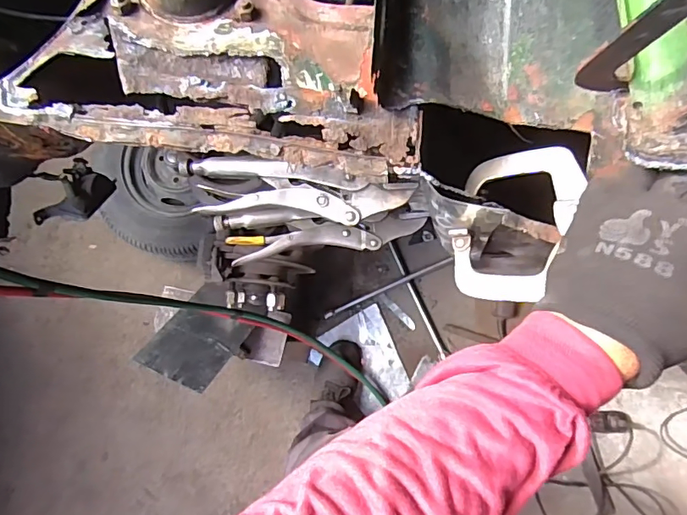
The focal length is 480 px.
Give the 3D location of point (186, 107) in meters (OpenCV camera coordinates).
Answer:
(-0.117, -0.112, 0.351)

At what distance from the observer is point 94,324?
148.9cm

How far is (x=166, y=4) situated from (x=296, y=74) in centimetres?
11.3

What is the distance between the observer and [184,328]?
1049 millimetres

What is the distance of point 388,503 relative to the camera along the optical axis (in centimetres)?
25.7

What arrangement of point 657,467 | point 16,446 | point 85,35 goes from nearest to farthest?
point 85,35 < point 657,467 < point 16,446

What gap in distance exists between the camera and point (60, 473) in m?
1.345

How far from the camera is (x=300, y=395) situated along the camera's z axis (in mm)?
1332

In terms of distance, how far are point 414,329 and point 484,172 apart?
36.61 inches

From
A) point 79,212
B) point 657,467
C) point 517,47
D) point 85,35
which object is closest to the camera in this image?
point 85,35

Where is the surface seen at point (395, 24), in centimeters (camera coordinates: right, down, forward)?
(4.0, -18.4, 37.9)

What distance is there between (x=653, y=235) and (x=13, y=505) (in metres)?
1.729

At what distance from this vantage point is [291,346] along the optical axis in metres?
1.326

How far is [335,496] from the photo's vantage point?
26.6cm

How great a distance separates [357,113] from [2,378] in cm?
159.3

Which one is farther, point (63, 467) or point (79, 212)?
point (63, 467)

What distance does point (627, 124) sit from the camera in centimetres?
31.3

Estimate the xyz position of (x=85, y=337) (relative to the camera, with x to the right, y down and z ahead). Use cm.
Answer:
(-81.9, 25.4, 148.0)

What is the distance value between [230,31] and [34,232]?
1.481 m

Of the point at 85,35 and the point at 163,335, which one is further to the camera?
the point at 163,335

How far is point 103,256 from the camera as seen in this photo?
145.7cm

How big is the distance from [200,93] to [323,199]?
0.128 m

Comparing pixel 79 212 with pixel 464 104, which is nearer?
pixel 464 104
